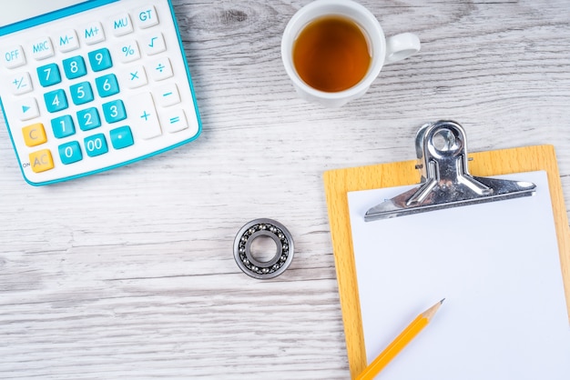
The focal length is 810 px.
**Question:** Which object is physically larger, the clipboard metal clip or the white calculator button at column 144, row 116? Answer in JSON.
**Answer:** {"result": "clipboard metal clip"}

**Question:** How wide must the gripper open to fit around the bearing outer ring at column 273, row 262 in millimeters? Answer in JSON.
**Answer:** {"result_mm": 44}

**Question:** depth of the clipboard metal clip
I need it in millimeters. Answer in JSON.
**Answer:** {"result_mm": 577}

